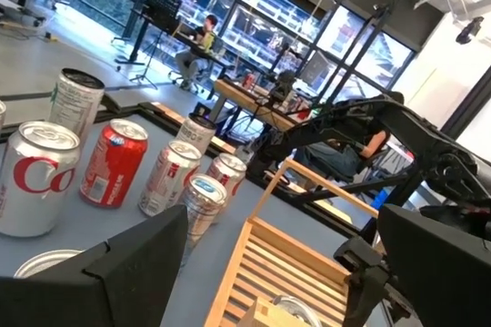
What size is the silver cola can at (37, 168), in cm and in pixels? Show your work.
Real size ≈ 12.9 cm
Edges: (20, 236), (50, 123)
Size in the image = √((50 - 20)² + (236 - 123)²) = 117 px
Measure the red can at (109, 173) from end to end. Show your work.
Real size ≈ 12.6 cm
Edges: (96, 204), (132, 122)
Size in the image = √((132 - 96)² + (204 - 122)²) = 90 px
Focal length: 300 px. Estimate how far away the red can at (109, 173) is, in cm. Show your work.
Distance = focal length · real size / size in the image = 300 · 12.6 / 90 = 42.0 cm
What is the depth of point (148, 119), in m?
0.815
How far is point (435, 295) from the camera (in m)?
0.077
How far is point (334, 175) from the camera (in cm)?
196.1
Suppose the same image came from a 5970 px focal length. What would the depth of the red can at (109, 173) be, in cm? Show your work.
Distance = focal length · real size / size in the image = 5970 · 12.6 / 90 = 835.8 cm
